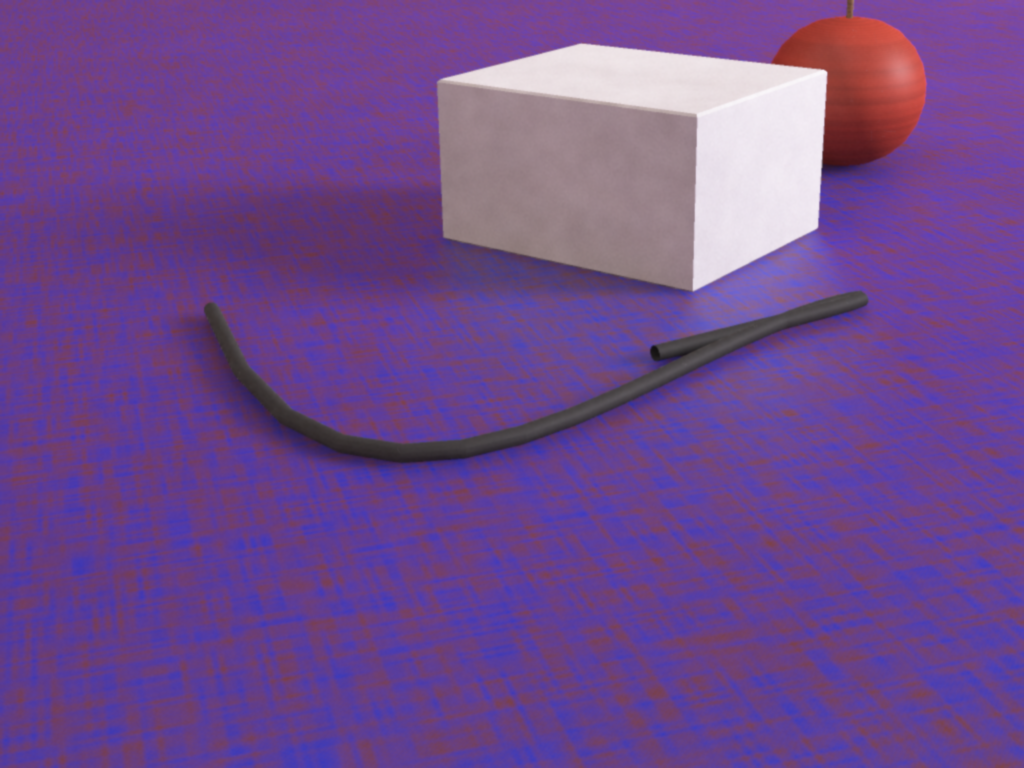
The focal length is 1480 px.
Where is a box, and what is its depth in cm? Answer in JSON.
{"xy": [632, 160], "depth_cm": 44.7}
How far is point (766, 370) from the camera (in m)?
0.391
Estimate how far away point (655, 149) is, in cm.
44.1
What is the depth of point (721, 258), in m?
0.458
